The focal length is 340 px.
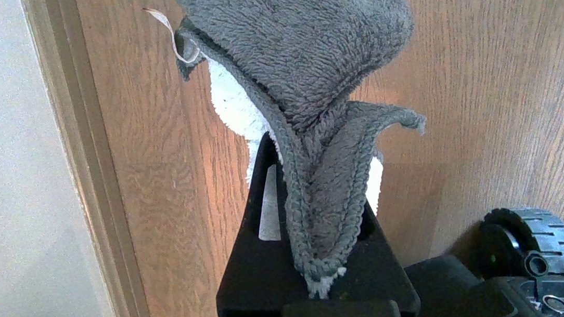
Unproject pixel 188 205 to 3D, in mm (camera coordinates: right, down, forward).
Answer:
(-150, 75, 539)

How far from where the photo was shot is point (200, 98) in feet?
1.525

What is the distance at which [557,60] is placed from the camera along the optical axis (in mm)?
450

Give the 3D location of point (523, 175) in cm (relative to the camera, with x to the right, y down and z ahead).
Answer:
(36.1, 2.5, 52.2)

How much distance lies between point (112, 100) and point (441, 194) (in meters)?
0.507

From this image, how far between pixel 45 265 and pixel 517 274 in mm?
576

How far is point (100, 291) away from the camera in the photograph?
506 millimetres

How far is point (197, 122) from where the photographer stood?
480 mm

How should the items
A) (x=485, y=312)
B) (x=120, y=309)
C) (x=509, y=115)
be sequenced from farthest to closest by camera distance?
(x=120, y=309)
(x=509, y=115)
(x=485, y=312)

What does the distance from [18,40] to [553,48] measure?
62.5cm

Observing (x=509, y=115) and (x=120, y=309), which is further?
(x=120, y=309)

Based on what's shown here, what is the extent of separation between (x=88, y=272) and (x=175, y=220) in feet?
0.463

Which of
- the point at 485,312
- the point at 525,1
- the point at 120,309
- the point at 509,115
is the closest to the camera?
the point at 485,312

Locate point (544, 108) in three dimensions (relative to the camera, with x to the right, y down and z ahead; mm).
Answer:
(360, -69, 477)

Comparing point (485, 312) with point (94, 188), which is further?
point (94, 188)

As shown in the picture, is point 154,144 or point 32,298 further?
point 154,144

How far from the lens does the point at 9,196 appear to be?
1.077 feet

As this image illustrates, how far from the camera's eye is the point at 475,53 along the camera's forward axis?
1.463ft

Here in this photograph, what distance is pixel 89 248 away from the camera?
1.551 feet

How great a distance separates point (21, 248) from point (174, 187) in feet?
0.695

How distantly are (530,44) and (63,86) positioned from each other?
0.583m

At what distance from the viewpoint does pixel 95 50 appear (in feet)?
1.419

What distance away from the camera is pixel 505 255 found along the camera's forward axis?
1.549 feet
